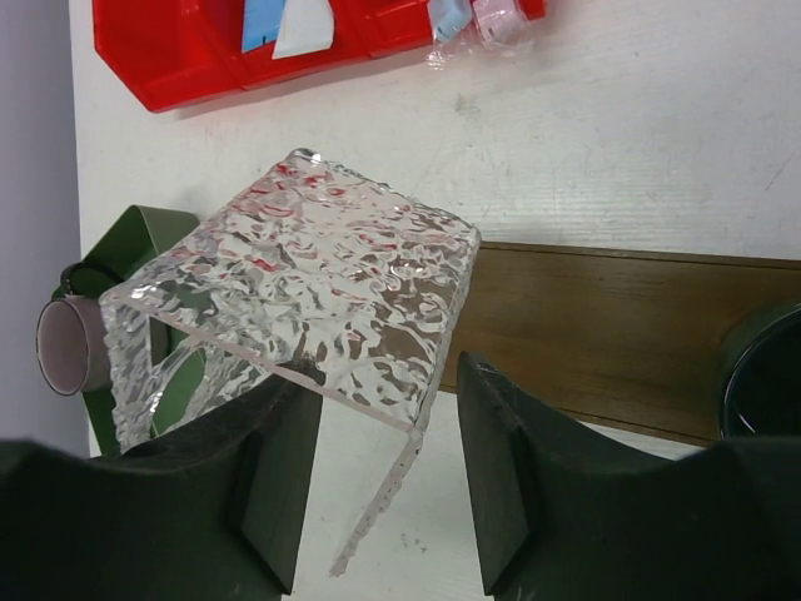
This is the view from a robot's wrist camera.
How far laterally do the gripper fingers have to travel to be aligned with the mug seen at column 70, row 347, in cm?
That's 31.1 cm left.
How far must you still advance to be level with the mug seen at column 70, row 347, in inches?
Close to 7.3 in.
